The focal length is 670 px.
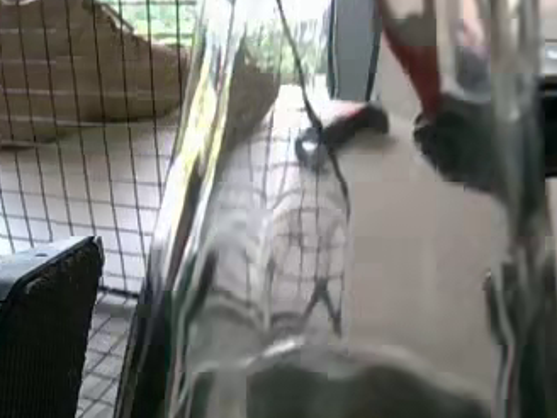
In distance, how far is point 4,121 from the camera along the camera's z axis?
522 mm

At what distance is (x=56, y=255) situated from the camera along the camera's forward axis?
3.42 inches

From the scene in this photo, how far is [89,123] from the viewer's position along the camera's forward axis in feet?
1.914

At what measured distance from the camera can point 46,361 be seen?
0.251 feet
